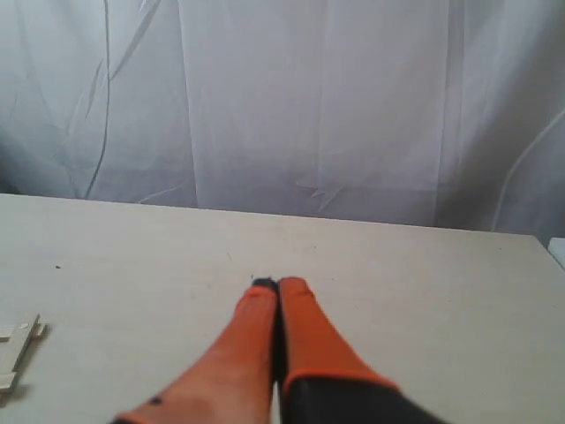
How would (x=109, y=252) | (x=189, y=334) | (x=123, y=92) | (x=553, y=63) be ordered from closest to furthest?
1. (x=189, y=334)
2. (x=109, y=252)
3. (x=553, y=63)
4. (x=123, y=92)

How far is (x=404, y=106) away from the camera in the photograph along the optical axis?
0.744m

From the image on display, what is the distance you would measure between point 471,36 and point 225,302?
1.794 ft

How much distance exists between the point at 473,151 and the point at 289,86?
34.1 centimetres

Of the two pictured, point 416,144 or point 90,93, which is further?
point 90,93

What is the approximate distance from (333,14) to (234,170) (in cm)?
33.3

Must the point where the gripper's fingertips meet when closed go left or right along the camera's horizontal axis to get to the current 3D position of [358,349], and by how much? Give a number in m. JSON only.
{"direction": "right", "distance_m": 0.085}

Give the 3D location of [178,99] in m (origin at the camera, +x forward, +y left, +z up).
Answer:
(0.804, 0.189, 0.174)

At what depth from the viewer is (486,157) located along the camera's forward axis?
0.765 metres

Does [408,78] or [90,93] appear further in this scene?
[90,93]

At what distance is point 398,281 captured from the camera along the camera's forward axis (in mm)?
590

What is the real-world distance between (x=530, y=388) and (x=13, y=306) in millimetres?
579

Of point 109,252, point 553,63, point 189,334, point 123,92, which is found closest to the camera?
point 189,334

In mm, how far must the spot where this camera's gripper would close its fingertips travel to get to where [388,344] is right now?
409

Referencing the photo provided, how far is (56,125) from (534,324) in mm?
871

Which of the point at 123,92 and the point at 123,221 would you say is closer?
the point at 123,221

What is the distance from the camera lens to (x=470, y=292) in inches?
22.64

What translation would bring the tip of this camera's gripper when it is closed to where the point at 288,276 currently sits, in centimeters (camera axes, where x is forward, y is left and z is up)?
(47.2, -1.0, -8.0)

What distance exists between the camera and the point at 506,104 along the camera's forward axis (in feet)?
2.368

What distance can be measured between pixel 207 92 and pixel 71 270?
38.0 centimetres

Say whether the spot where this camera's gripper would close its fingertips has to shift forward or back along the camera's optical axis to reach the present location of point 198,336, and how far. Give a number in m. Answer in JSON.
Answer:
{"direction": "forward", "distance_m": 0.368}

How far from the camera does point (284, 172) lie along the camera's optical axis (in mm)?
834

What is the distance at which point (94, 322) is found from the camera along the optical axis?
50.4cm

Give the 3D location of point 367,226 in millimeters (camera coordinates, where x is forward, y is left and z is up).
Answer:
(721, -143, -54)

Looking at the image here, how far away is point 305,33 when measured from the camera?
719 millimetres

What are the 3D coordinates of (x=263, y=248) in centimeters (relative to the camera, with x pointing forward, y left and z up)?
(65.3, 2.7, -8.2)

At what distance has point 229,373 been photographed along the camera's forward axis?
0.237 feet
